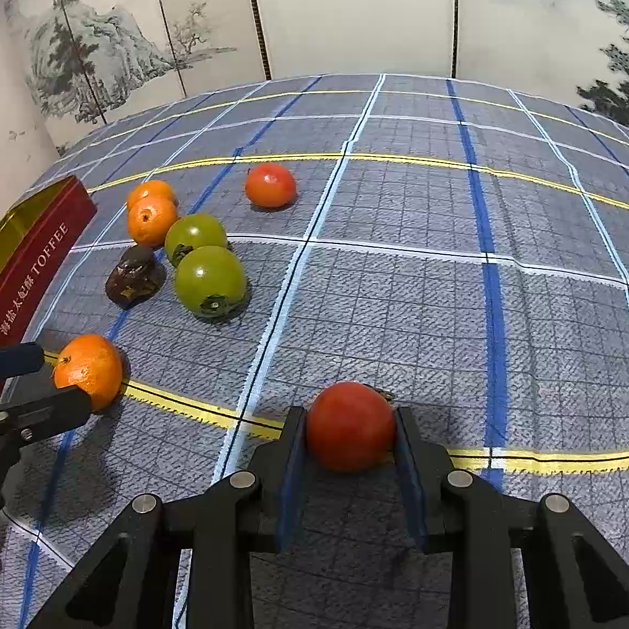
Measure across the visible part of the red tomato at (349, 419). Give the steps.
Actual size ≈ 3.2 cm
Endpoints: (348, 380), (352, 472)
Size in the image = √((352 - 348)² + (472 - 380)²) = 92 px
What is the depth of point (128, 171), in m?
0.304
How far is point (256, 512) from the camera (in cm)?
6.9
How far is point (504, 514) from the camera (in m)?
0.061
